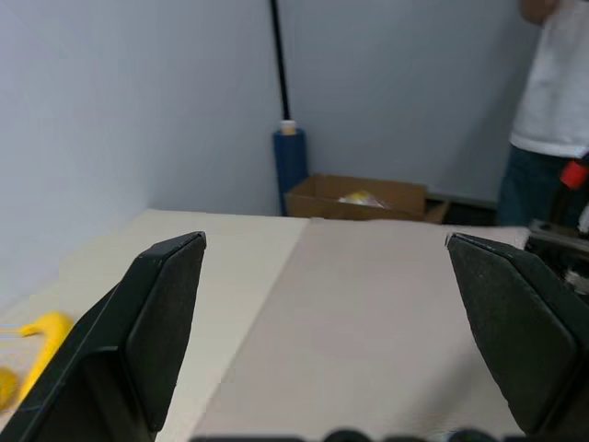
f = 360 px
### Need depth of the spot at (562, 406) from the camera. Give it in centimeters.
roughly 6.4 centimeters

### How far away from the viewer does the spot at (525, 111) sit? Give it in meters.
roughly 0.850 meters

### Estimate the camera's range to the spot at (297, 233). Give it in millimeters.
roughly 670 millimeters

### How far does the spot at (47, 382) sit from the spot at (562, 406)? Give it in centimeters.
roughly 8.7 centimeters

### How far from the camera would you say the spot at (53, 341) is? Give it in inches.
roughly 16.7 inches

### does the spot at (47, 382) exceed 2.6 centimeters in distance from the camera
yes

